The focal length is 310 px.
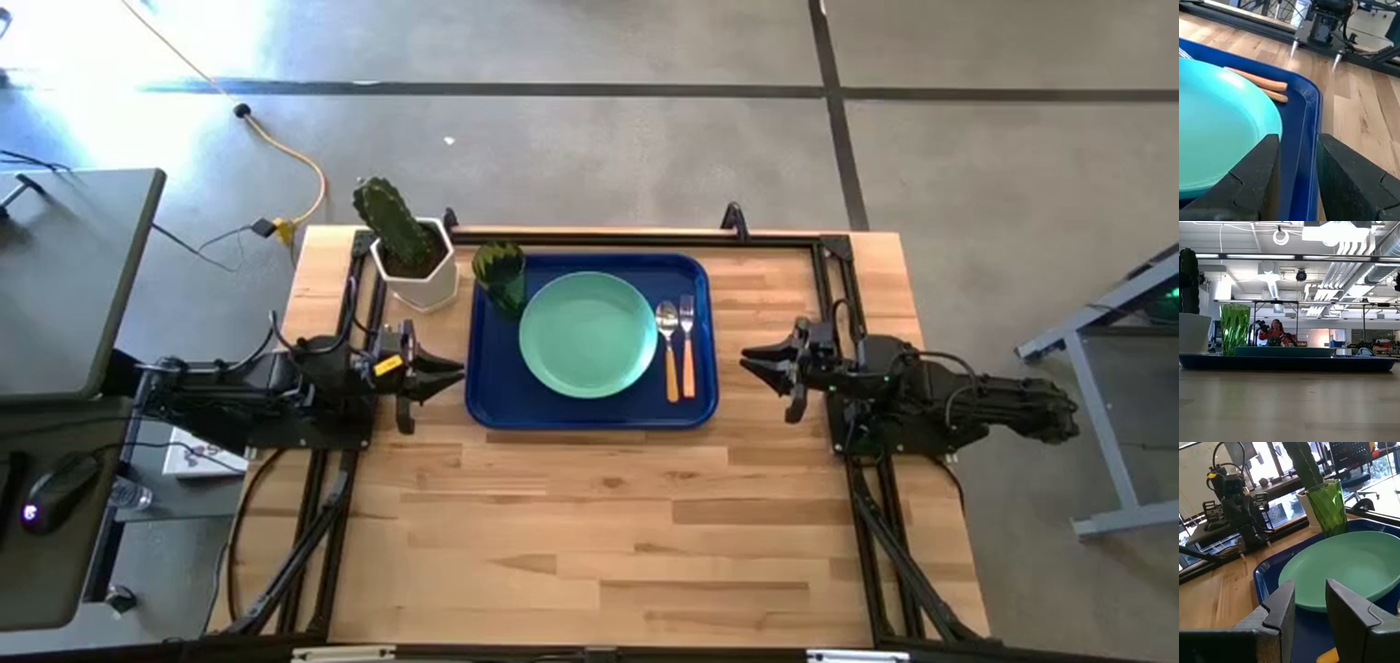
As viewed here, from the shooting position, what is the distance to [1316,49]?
29.47 inches

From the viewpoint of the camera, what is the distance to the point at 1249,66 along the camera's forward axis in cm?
54.6

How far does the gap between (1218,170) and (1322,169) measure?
232 millimetres

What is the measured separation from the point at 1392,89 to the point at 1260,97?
37.5 centimetres

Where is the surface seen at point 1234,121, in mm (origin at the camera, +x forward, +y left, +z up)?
(393, 71, -14)

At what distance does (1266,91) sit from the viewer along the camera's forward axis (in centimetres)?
48.5

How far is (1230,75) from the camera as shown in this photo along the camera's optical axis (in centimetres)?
43.9

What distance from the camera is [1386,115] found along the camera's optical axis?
1.844 feet

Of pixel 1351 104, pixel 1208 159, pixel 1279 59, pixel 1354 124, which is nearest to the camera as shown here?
pixel 1208 159

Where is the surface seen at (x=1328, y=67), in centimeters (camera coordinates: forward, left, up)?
(69.0, -8.6, 9.6)

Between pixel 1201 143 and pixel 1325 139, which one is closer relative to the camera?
pixel 1325 139

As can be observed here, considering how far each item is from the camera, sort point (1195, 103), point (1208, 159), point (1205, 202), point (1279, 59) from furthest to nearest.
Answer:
point (1279, 59), point (1195, 103), point (1208, 159), point (1205, 202)

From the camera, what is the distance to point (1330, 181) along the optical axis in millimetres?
89

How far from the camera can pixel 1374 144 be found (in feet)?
1.52

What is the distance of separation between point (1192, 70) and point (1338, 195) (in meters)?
0.40

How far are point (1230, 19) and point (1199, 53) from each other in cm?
24.9

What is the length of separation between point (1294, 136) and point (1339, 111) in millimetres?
132

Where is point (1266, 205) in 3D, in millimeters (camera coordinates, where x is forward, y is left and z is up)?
(64, 5, -19)

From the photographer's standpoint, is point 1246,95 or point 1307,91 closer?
point 1246,95

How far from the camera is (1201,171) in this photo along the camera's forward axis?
0.988ft

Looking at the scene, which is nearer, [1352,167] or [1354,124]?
[1352,167]

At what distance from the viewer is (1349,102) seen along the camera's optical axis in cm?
56.3
